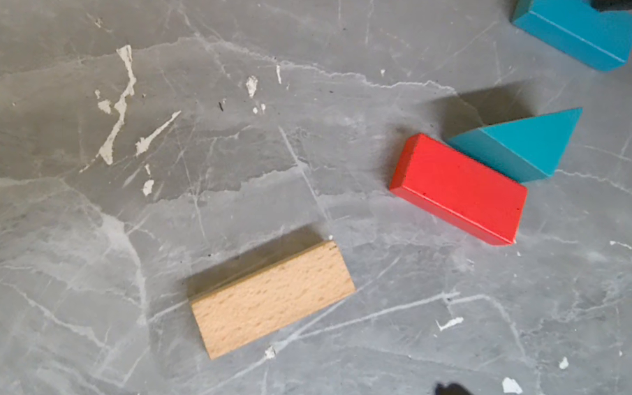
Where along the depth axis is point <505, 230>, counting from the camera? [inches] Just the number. 10.3
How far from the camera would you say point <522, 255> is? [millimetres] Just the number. 280
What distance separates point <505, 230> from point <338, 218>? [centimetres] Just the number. 7.9
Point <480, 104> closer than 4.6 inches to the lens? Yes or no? no
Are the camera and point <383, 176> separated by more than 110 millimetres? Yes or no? yes
